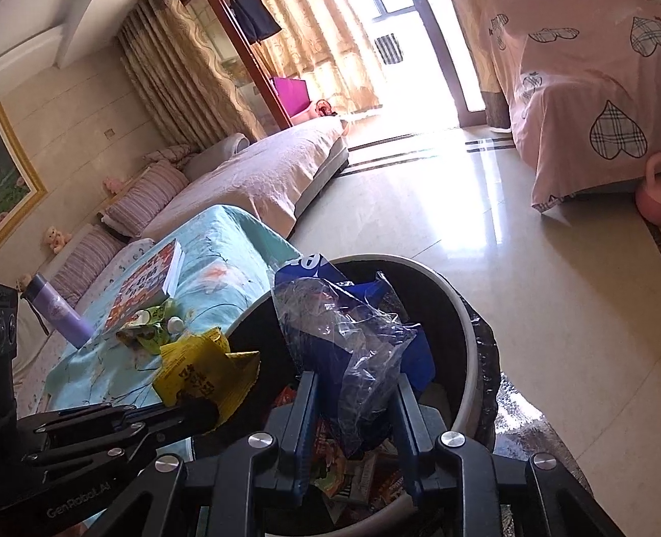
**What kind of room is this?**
A living room

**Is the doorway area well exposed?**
No, it is overexposed by bright light from outside.

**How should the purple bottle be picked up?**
Grip it around its body

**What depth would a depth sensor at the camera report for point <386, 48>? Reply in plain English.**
In camera coordinates, point <386, 48> has a depth of 2.68 m.

